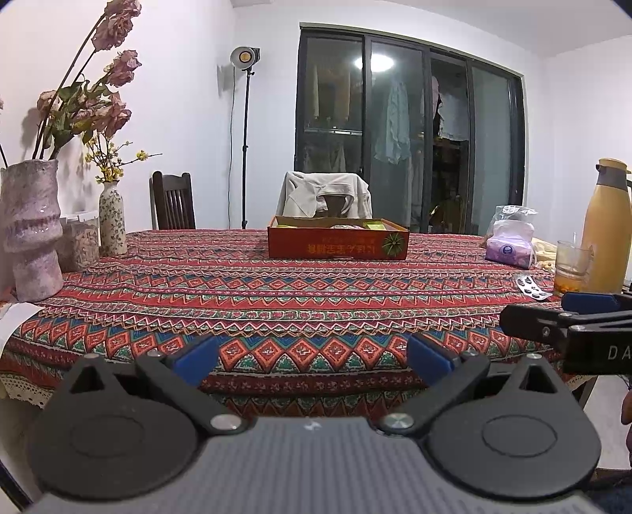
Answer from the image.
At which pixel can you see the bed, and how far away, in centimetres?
not in view

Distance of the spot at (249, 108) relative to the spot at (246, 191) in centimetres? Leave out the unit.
65.9

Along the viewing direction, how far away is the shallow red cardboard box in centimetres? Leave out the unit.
65.6

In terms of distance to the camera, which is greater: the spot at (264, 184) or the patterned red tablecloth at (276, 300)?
spot at (264, 184)

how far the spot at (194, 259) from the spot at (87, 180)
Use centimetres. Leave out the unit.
42.8

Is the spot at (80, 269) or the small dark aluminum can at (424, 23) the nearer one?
not visible

